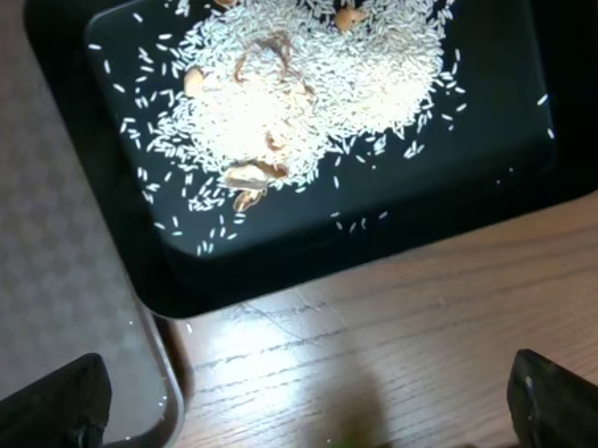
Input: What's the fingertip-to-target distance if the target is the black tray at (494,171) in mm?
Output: 217 mm
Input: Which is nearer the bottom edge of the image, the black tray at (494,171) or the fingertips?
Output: the fingertips
